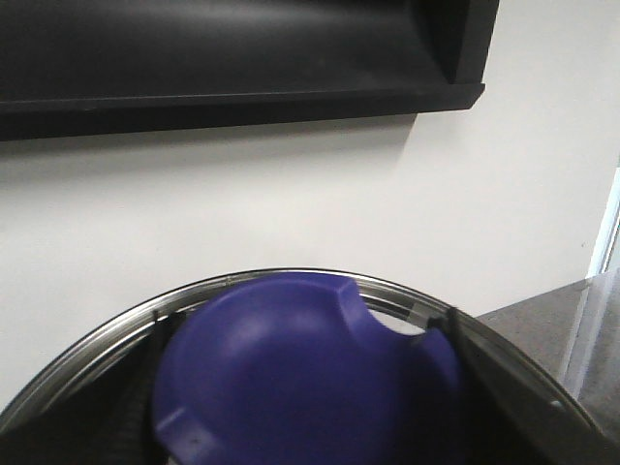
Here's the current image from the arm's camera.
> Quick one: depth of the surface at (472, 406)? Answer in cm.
About 9.3 centimetres
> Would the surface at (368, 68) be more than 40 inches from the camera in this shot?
No
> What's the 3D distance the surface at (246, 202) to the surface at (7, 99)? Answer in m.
About 0.202 metres
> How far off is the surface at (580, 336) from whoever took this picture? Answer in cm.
About 63.5 centimetres
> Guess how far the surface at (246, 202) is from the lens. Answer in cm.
About 42.2 centimetres
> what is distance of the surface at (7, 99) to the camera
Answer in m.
About 0.258 metres
